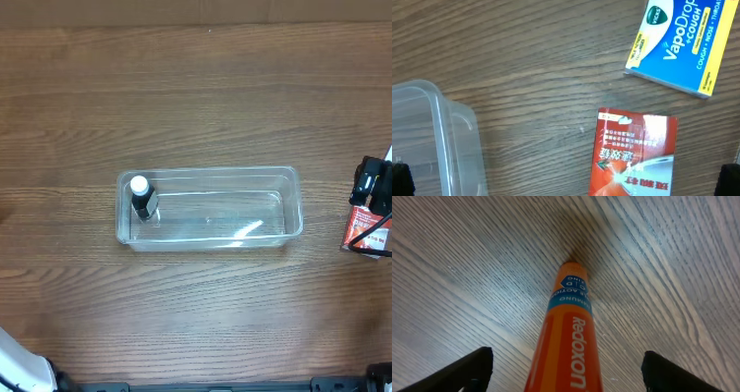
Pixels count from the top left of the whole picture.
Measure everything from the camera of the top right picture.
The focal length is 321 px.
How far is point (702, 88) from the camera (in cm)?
28.8
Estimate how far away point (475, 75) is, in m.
0.35
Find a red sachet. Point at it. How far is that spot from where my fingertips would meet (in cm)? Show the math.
Where the fingertips would meet: pixel (559, 182), depth ≈ 9.5 cm
Red sachet: pixel (635, 162), depth ≈ 28.0 cm
Forward = object depth - fingertip depth = 28.0 - 9.5 = 18.5 cm
Right of the fingertips ≈ 6.6 cm
Down from the fingertips ≈ 5.1 cm
Total distance = sqrt(forward^2 + right^2 + down^2) = sqrt(18.5^2 + 6.6^2 + 5.1^2) = 20.3 cm
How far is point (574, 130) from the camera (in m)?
0.32
